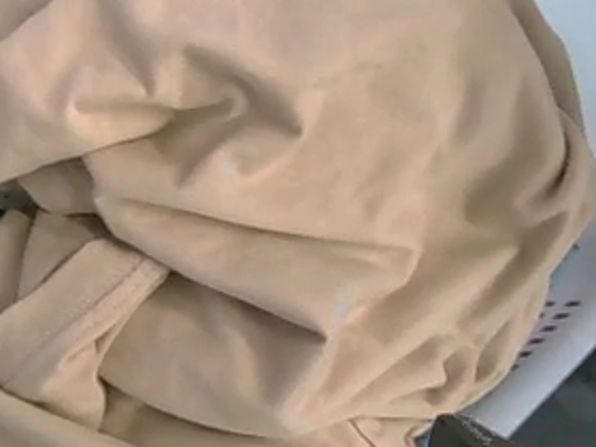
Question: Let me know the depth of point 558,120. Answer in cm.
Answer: About 30.5 cm from the camera.

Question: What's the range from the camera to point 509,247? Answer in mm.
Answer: 302 mm from the camera.

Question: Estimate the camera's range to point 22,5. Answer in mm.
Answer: 260 mm, roughly.

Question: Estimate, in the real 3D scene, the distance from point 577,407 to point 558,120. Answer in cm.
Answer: Roughly 27.1 cm.

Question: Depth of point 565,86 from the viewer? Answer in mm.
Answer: The depth is 318 mm.

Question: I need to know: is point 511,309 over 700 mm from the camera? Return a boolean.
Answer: false

